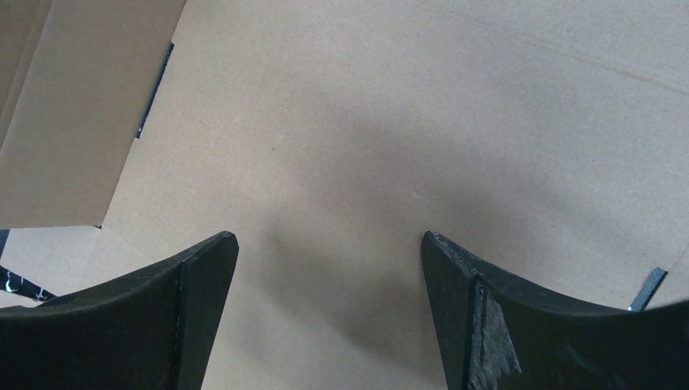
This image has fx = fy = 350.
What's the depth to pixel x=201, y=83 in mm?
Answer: 195 millimeters
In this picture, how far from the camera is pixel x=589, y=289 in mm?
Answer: 135 millimeters
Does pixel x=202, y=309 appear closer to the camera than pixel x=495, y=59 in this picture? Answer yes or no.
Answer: Yes
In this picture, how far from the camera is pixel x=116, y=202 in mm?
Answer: 215 millimeters
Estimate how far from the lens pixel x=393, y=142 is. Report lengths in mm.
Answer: 160 millimeters
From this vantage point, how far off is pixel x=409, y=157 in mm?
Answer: 157 millimeters
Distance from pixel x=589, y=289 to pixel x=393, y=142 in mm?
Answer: 98 millimeters
